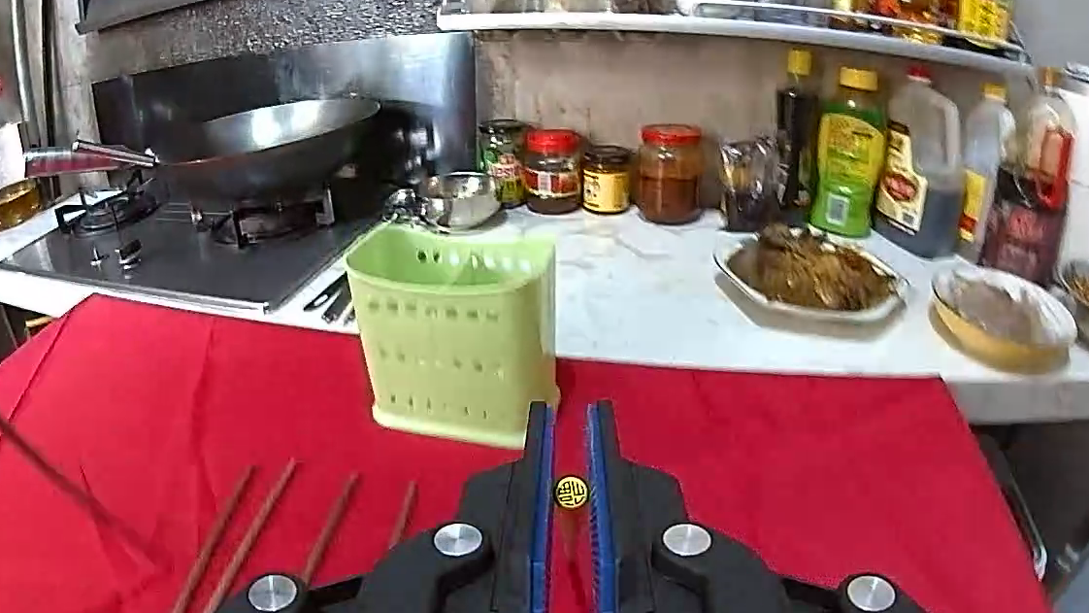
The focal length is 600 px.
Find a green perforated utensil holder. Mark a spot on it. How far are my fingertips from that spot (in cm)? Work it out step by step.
Where the fingertips would meet: at (572, 438), depth: about 12.9 cm
Green perforated utensil holder: at (454, 318), depth: about 39.0 cm
Forward = object depth - fingertip depth = 39.0 - 12.9 = 26.1 cm
Right of the fingertips: about -7.6 cm
Down from the fingertips: about -0.7 cm
Total distance = sqrt(forward^2 + right^2 + down^2) = sqrt(26.1^2 + (-7.6)^2 + (-0.7)^2) = 27.2 cm
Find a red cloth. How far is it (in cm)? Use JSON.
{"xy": [152, 406], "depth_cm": 43.9}
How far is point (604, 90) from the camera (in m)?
0.860
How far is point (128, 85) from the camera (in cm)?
97.6
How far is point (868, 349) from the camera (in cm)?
54.0
